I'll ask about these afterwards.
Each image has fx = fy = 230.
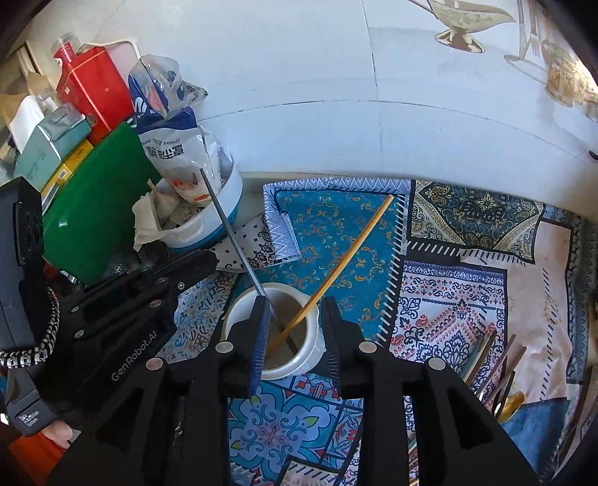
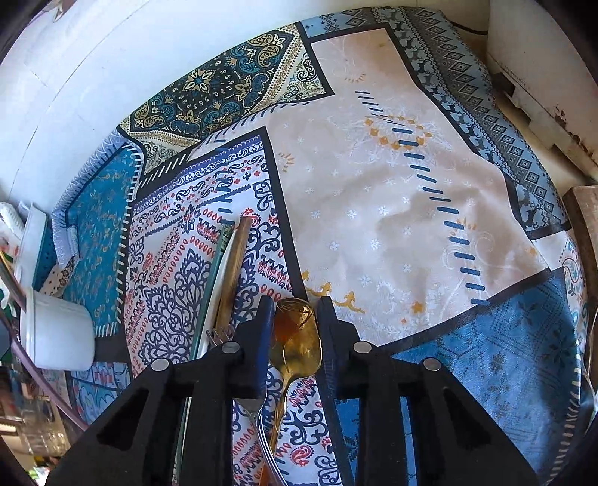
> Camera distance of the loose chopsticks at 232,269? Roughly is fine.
145 mm from the camera.
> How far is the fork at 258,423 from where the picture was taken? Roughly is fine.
Depth: 110 mm.
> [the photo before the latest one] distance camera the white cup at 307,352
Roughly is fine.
The camera is 176 mm from the white cup at 307,352.
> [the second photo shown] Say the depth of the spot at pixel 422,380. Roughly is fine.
58 mm, roughly.
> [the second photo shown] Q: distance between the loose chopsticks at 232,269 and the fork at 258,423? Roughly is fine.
Roughly 101 mm in a straight line.
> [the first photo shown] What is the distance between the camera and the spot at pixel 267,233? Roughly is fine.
I'd say 368 mm.
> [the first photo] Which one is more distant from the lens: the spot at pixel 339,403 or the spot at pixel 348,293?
The spot at pixel 348,293 is further away.
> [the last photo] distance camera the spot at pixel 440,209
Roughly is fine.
About 122 mm from the camera.
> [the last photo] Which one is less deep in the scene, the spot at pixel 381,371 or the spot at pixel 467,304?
Going with the spot at pixel 381,371.
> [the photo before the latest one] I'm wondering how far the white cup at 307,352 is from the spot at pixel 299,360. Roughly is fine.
Just about 9 mm.
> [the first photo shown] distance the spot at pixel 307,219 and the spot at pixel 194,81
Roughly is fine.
My estimate is 289 mm.
